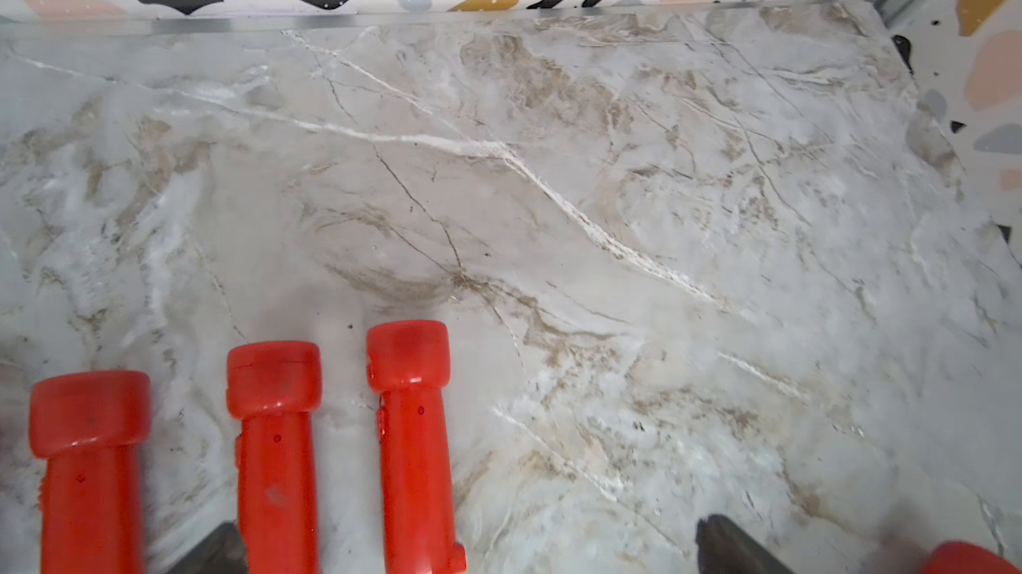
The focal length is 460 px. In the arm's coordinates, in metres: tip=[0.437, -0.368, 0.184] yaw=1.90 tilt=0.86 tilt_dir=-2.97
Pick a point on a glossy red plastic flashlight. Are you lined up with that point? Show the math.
Glossy red plastic flashlight: at (411, 343)
Where the gripper would land if it went straight down: (422, 505)
Offset right in the image ≈ -0.008 m
Offset up in the image ≈ 0.072 m
Image right, in the arm's axes = (cos(yaw), sin(yaw)) = (cos(1.90), sin(1.90)) = (-0.323, 0.946)
Image up, in the arm's axes = (-sin(yaw), cos(yaw)) = (-0.946, -0.323)
Move = offset right × image right + offset up × image up = -0.008 × (-0.323, 0.946) + 0.072 × (-0.946, -0.323) = (-0.066, -0.031) m
Goal = tip + move = (0.437, -0.368) + (-0.066, -0.031) = (0.371, -0.399) m
Length of the move = √((-0.066)² + (-0.031)²) = 0.073 m
Lined up (within 0.02 m)? 0.073 ≥ 0.02, so no
